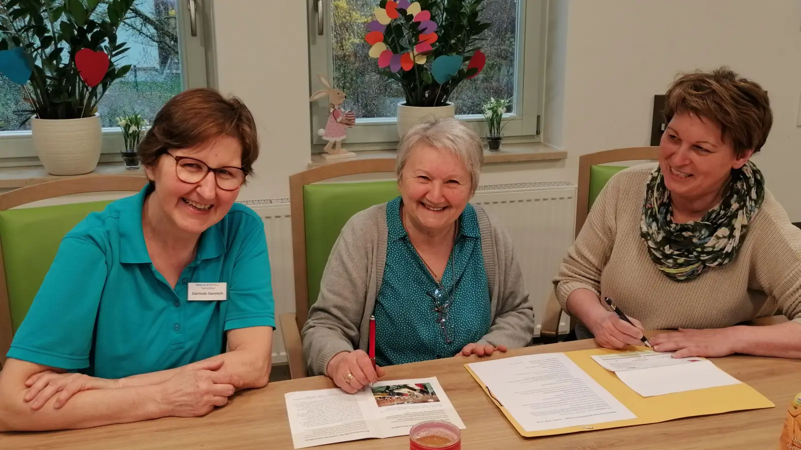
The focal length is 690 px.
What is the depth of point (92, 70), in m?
2.35
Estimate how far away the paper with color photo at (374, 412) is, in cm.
127.7
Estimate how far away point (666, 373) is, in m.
1.46
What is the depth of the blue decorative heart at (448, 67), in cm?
265.8
